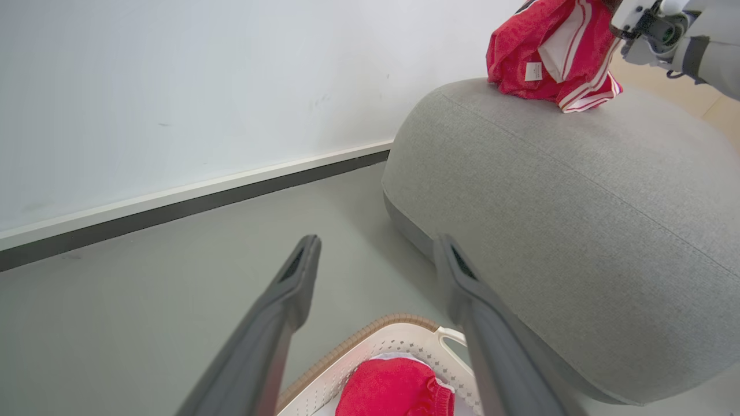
quick q: the spot at (589,378) under 6 inches from the cam? True or false?
false
Estimate the distance from the camera to the spot at (508,145).
about 15.4 inches
Work out how much farther the spot at (183,210) lies from the camera than the spot at (438,360) does.
about 7.9 inches
Estimate the camera's range to the spot at (184,117).
about 18.0 inches
